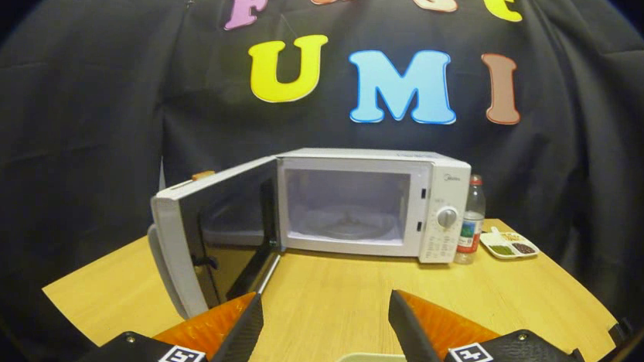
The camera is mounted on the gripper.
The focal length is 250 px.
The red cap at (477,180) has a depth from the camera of 44.0 centimeters.
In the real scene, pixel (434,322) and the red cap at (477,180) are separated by 43.9 centimeters, point to point.
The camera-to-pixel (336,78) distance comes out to 80.4 centimeters.
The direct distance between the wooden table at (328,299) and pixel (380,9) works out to 103.8 centimeters.
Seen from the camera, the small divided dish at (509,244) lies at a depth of 47.7 centimeters.
